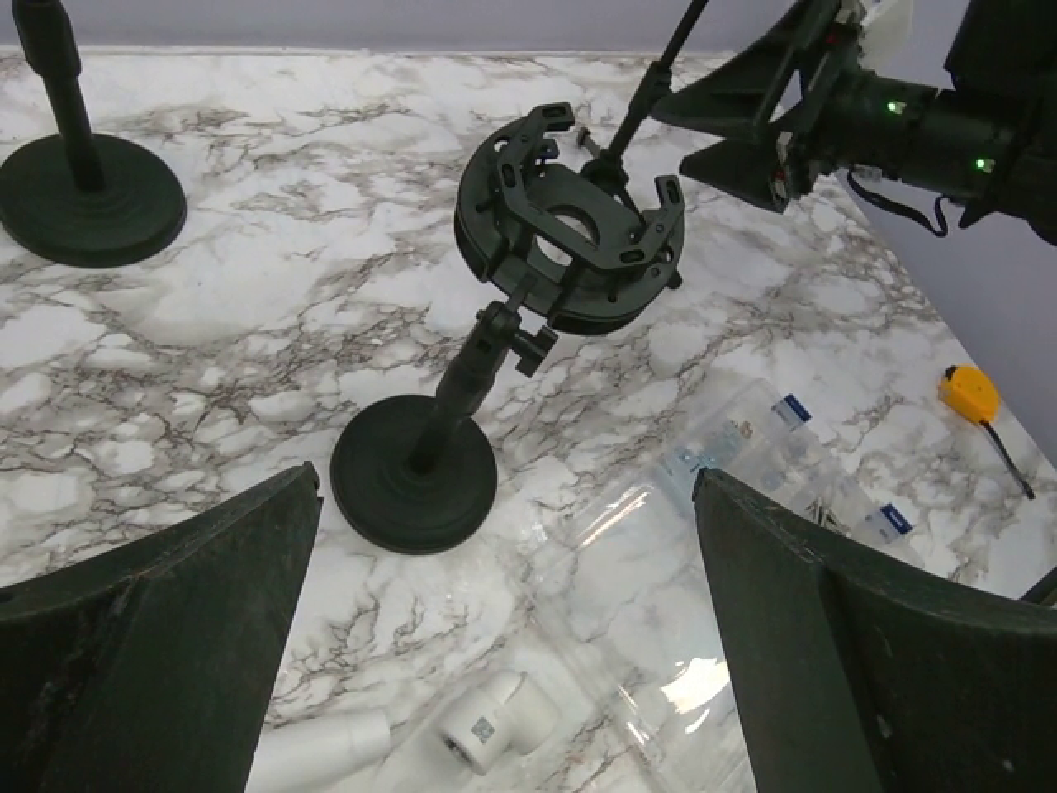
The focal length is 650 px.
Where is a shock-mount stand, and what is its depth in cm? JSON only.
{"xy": [413, 463], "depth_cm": 41.2}
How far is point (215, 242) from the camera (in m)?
0.465
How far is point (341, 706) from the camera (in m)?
0.358
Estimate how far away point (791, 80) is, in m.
0.396
